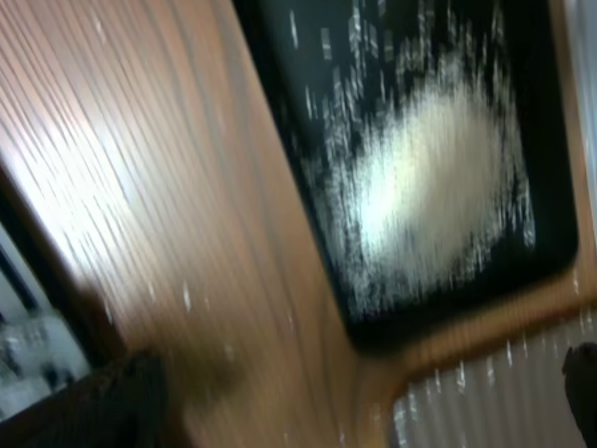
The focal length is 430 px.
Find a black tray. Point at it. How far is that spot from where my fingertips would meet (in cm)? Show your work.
Where the fingertips would meet: at (358, 369), depth ≈ 9.5 cm
Black tray: at (309, 0), depth ≈ 26.7 cm
Forward = object depth - fingertip depth = 26.7 - 9.5 = 17.2 cm
Right of the fingertips ≈ -3.2 cm
Down from the fingertips ≈ -16.7 cm
Straight-line distance = √(forward² + right² + down²) = √(17.2² + (-3.2)² + (-16.7)²) = 24.2 cm
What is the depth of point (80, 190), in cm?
26.5
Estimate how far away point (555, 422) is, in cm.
42.2
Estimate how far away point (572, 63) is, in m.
0.32
